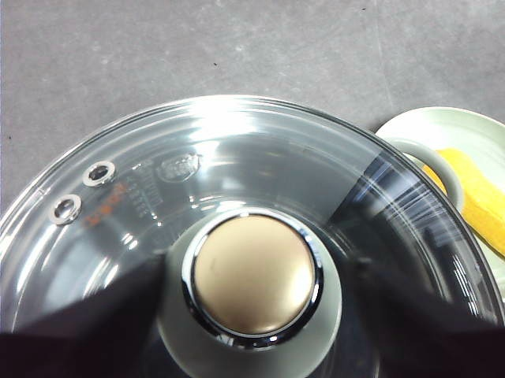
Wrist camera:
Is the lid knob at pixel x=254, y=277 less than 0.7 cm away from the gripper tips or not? no
